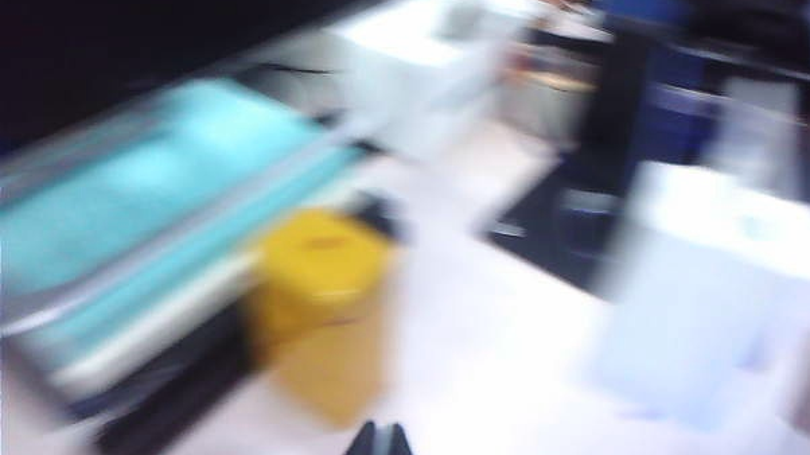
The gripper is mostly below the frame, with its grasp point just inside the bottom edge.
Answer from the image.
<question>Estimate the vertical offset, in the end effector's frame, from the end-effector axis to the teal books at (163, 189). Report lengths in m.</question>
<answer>0.146 m down</answer>
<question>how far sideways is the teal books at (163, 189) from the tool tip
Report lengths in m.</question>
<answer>0.205 m left</answer>
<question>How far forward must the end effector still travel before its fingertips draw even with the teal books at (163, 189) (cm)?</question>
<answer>33.9 cm</answer>
